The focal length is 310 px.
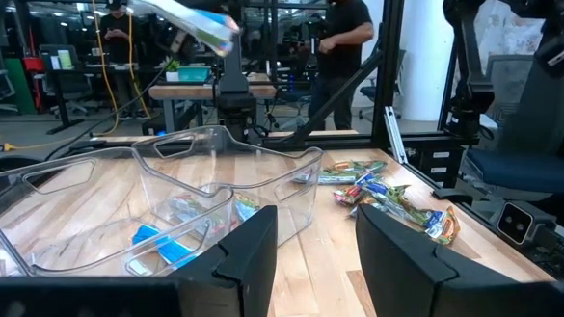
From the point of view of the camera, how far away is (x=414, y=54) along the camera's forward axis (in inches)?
139.65

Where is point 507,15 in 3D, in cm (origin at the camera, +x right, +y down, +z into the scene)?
(168.9, -106.9, 228.9)

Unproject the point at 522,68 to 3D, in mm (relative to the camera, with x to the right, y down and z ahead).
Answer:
(1434, -536, 1817)

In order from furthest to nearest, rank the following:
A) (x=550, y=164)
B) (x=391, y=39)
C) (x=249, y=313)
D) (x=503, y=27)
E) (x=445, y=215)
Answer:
(x=503, y=27) > (x=550, y=164) > (x=391, y=39) > (x=445, y=215) > (x=249, y=313)

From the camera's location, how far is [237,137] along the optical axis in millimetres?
743

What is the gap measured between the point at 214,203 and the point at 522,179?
1725mm

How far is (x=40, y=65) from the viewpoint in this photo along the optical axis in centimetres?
383.8

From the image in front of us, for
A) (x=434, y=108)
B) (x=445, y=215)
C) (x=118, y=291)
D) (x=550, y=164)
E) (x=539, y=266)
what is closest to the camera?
(x=118, y=291)

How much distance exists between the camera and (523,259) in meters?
0.372

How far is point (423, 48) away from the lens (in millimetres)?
3417

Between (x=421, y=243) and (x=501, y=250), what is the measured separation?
41.7 cm

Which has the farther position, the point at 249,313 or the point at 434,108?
the point at 434,108

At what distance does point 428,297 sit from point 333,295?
0.289 meters

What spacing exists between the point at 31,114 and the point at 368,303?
5.391 metres

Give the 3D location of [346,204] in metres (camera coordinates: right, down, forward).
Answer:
(0.106, 0.076, 0.507)

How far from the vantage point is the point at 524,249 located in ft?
1.252

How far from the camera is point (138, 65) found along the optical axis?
3.667m

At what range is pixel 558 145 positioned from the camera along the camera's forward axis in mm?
1768

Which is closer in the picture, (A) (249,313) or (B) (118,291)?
(B) (118,291)

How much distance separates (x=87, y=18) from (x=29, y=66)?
90.7cm

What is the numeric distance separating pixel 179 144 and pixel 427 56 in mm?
3398

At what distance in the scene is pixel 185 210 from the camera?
1.490 feet
